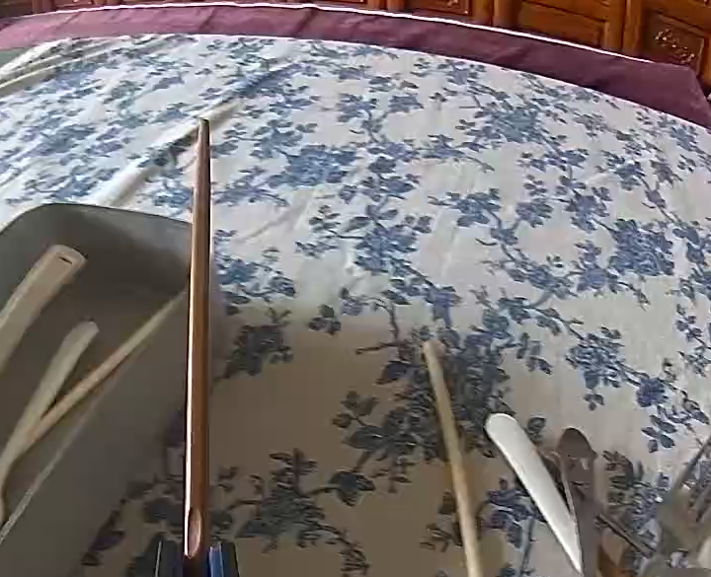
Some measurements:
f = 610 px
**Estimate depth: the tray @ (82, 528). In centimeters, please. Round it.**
20 centimeters

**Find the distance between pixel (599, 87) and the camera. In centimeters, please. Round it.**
92 centimeters

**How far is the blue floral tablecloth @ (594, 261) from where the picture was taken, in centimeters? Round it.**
36 centimeters

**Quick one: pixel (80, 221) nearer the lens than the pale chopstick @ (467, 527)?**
No

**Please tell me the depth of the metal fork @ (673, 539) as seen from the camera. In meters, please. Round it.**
0.22 meters

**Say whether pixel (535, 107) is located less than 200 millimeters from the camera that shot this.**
No

